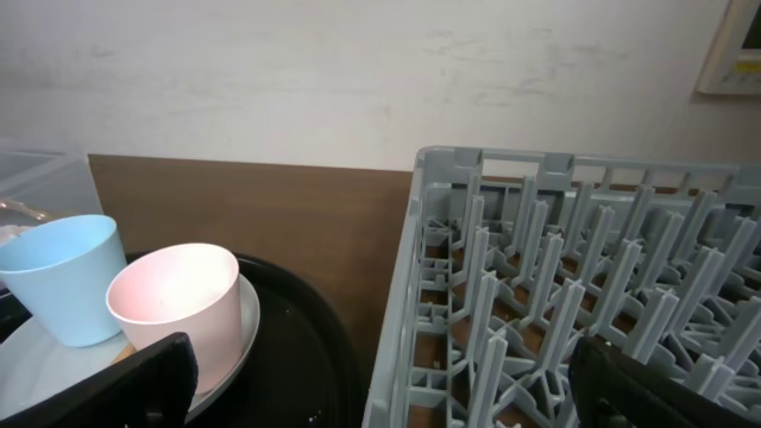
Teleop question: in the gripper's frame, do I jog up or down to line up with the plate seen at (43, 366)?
Down.
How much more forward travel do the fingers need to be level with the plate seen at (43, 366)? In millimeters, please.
139mm.
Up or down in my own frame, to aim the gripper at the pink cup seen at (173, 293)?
Down.
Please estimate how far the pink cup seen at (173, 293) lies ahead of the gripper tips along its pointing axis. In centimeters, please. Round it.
15cm.
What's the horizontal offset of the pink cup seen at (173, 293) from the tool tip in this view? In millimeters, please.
148mm left.
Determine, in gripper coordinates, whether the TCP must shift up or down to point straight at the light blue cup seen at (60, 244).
Down.
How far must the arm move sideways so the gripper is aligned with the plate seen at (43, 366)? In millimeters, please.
251mm left.
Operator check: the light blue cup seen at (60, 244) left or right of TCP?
Left.
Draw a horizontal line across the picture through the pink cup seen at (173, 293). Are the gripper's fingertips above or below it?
Below.
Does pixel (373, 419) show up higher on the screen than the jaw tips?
No.
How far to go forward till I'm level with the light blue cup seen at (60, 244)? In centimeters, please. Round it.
19cm.
